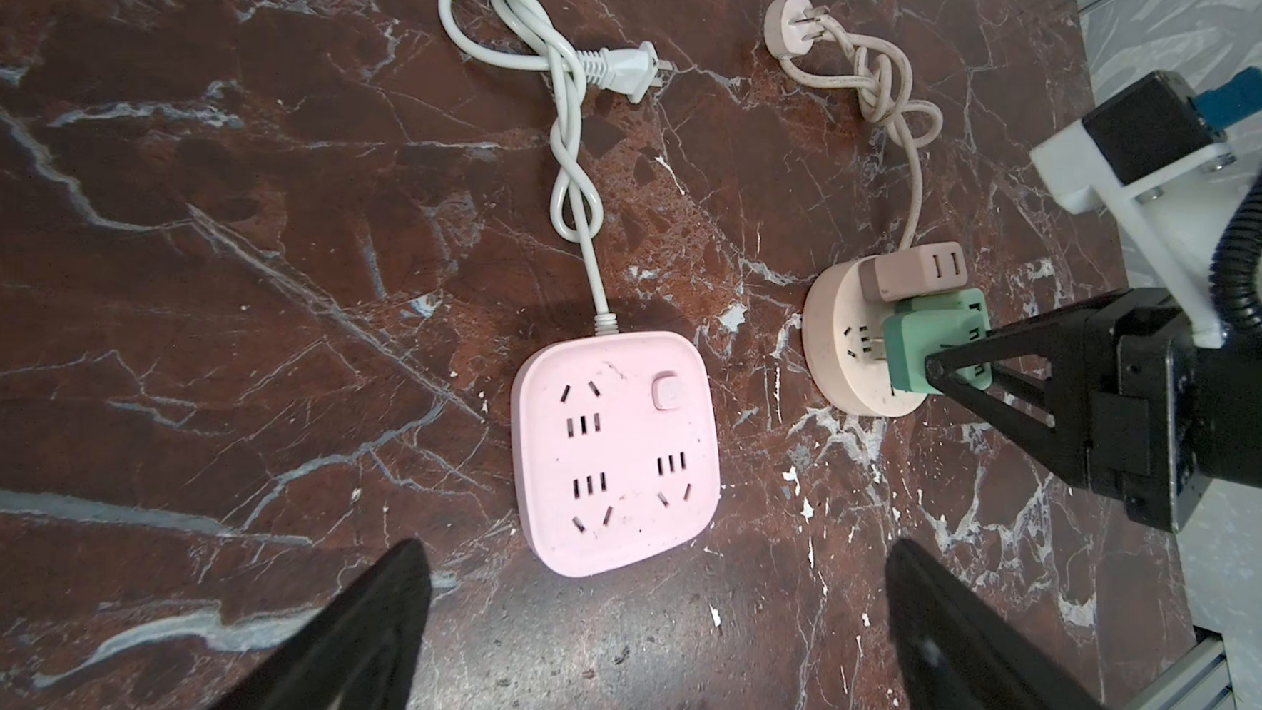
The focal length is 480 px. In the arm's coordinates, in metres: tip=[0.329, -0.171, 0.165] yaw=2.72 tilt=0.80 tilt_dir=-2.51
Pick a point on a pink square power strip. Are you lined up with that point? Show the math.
Pink square power strip: pixel (613, 417)
Spot straight below the gripper: (520, 483)
Offset right in the image: about 0.041 m
Offset up in the image: about 0.025 m
Image right, in the arm's axes = (cos(yaw), sin(yaw)) = (cos(2.72), sin(2.72)) = (-0.912, 0.409)
Image up, in the arm's axes = (-sin(yaw), cos(yaw)) = (-0.409, -0.912)
Move = offset right * image right + offset up * image up = 0.041 * (-0.912, 0.409) + 0.025 * (-0.409, -0.912) = (-0.048, -0.006) m
Target = tip + move = (0.329, -0.171) + (-0.048, -0.006) = (0.281, -0.177) m
Length of the move = sqrt((-0.048)^2 + (-0.006)^2) = 0.048 m
Lined up (within 0.02 m)? 0.048 >= 0.02, so no
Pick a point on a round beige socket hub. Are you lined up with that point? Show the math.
Round beige socket hub: pixel (842, 317)
Spot straight below the gripper: (520, 483)
Offset right in the image: about 0.193 m
Offset up in the image: about 0.080 m
Image right, in the arm's axes = (cos(yaw), sin(yaw)) = (cos(2.72), sin(2.72)) = (-0.912, 0.409)
Image up, in the arm's axes = (-sin(yaw), cos(yaw)) = (-0.409, -0.912)
Move = offset right * image right + offset up * image up = 0.193 * (-0.912, 0.409) + 0.080 * (-0.409, -0.912) = (-0.209, 0.006) m
Target = tip + move = (0.329, -0.171) + (-0.209, 0.006) = (0.120, -0.165) m
Length of the move = sqrt((-0.209)^2 + 0.006^2) = 0.209 m
Lined up (within 0.02 m)? 0.209 >= 0.02, so no
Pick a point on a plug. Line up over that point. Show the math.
Plug: pixel (623, 70)
Spot straight below the gripper: (520, 483)
Offset right in the image: about 0.043 m
Offset up in the image: about 0.197 m
Image right, in the arm's axes = (cos(yaw), sin(yaw)) = (cos(2.72), sin(2.72)) = (-0.912, 0.409)
Image up, in the arm's axes = (-sin(yaw), cos(yaw)) = (-0.409, -0.912)
Move = offset right * image right + offset up * image up = 0.043 * (-0.912, 0.409) + 0.197 * (-0.409, -0.912) = (-0.120, -0.162) m
Target = tip + move = (0.329, -0.171) + (-0.120, -0.162) = (0.209, -0.333) m
Length of the move = sqrt((-0.120)^2 + (-0.162)^2) = 0.202 m
Already lined up (within 0.02 m)? 0.202 >= 0.02, so no
